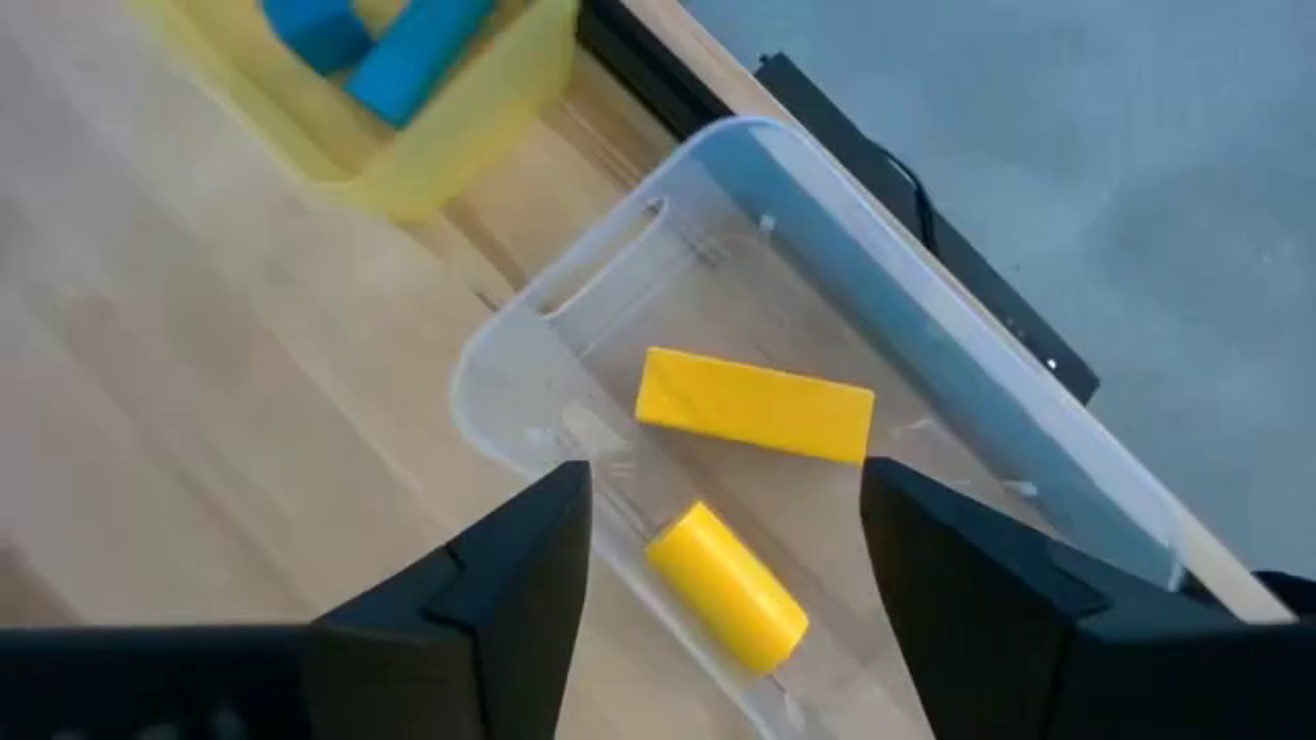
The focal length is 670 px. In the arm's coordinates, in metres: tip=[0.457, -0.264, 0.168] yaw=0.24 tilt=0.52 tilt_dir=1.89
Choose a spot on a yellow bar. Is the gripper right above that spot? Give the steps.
Yellow bar: pixel (751, 403)
Spot straight below the gripper: (711, 479)
Error right in the image ≈ 0.014 m
Error up in the image ≈ 0.029 m
Image right, in the arm's axes = (cos(yaw), sin(yaw)) = (cos(0.24), sin(0.24)) = (0.971, 0.238)
Image up, in the arm's axes = (-sin(yaw), cos(yaw)) = (-0.238, 0.971)
Move = error right × image right + error up × image up = 0.014 × (0.971, 0.238) + 0.029 × (-0.238, 0.971) = (0.007, 0.031) m
Target = tip + move = (0.457, -0.264) + (0.007, 0.031) = (0.464, -0.233) m
Length of the move = √(0.007² + 0.031²) = 0.032 m
Lined up (within 0.02 m)? 0.032 ≥ 0.02, so no
